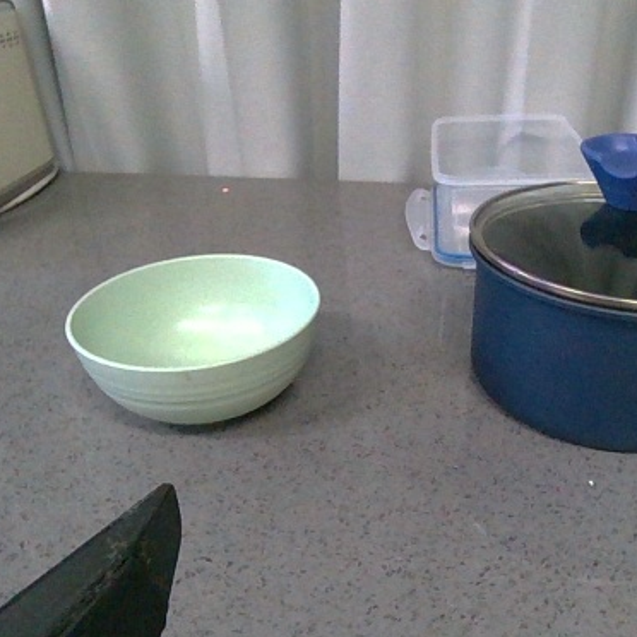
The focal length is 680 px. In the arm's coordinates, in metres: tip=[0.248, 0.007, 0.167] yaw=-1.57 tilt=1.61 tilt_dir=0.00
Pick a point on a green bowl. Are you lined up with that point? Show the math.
Green bowl: pixel (190, 341)
Going straight down, the gripper lands: below the picture
Offset right in the picture ~ -0.137 m
Offset up in the picture ~ 0.299 m
Picture right, in the arm's axes = (cos(yaw), sin(yaw)) = (cos(-1.57), sin(-1.57)) = (0.001, -1.000)
Picture up, in the arm's axes = (-sin(yaw), cos(yaw)) = (1.000, 0.001)
Move = offset right * picture right + offset up * picture up = -0.137 * (0.001, -1.000) + 0.299 * (1.000, 0.001) = (0.299, 0.137) m
Goal = tip + move = (0.248, 0.007) + (0.299, 0.137) = (0.547, 0.144) m
Distance to move = sqrt(0.299**2 + 0.137**2) = 0.329 m
Lined up (within 0.02 m)? 0.329 >= 0.02, so no
